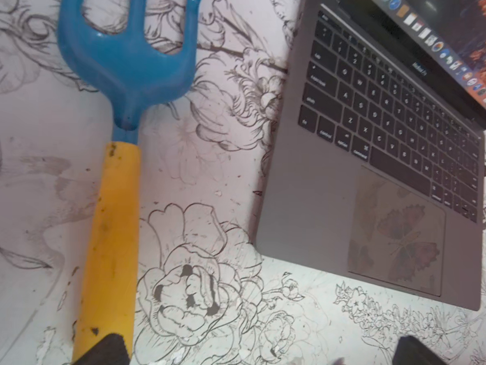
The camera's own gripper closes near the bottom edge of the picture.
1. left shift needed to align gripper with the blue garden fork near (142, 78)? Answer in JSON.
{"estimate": true}
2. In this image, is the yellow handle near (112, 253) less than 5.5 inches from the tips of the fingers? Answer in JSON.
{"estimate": true}
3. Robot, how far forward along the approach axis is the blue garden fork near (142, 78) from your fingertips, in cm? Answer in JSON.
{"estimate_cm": 10.6}
